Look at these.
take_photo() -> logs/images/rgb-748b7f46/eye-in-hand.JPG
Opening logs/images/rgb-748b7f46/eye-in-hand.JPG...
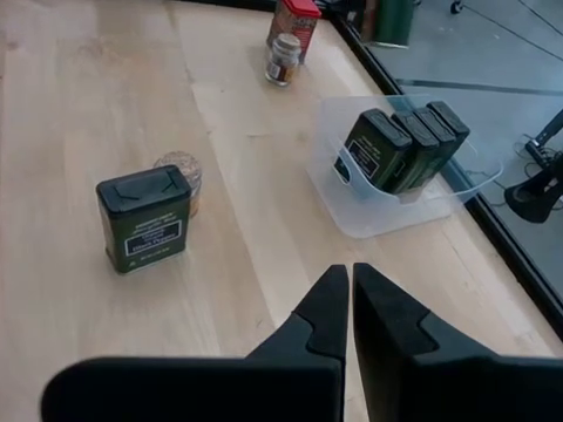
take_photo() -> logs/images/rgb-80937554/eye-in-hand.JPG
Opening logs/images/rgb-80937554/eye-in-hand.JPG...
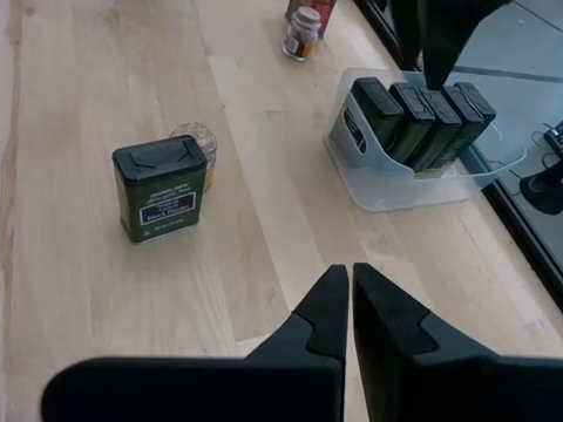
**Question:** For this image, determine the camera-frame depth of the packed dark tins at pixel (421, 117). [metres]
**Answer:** 0.370 m.

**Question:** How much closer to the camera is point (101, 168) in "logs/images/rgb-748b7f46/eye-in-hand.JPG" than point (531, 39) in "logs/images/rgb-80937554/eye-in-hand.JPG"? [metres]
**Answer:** 2.842 m.

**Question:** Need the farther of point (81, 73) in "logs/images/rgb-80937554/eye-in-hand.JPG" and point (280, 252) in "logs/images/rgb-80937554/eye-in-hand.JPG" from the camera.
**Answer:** Point (81, 73) in "logs/images/rgb-80937554/eye-in-hand.JPG".

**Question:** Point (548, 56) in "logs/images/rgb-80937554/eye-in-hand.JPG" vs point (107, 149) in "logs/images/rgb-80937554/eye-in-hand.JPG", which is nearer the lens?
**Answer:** Point (107, 149) in "logs/images/rgb-80937554/eye-in-hand.JPG".

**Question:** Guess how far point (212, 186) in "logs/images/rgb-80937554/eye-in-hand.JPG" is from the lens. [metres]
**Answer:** 0.366 m.

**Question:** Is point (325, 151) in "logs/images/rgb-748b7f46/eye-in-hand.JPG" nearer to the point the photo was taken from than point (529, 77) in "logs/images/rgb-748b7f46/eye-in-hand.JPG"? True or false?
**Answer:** True.

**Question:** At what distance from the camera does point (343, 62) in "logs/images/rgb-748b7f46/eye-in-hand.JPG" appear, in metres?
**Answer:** 0.628 m.

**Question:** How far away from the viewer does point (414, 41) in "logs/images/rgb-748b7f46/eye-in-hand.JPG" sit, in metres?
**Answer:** 2.923 m.

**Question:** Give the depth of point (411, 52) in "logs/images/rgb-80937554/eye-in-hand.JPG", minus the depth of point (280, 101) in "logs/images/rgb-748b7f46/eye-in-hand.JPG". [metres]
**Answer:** -0.157 m.

